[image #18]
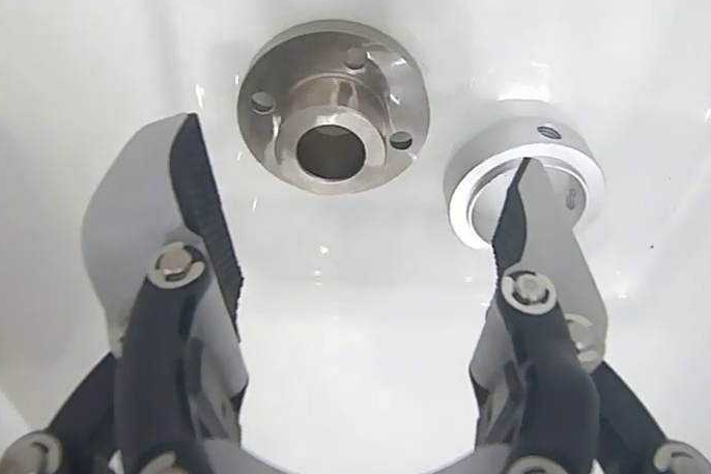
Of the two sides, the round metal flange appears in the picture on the right.
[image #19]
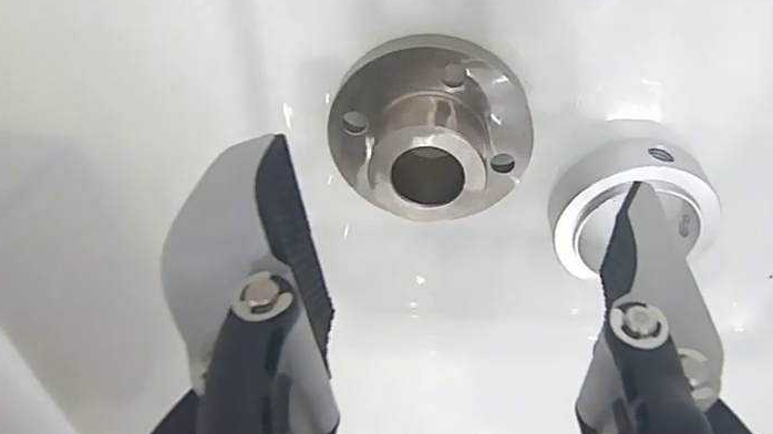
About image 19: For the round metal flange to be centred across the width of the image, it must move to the left.
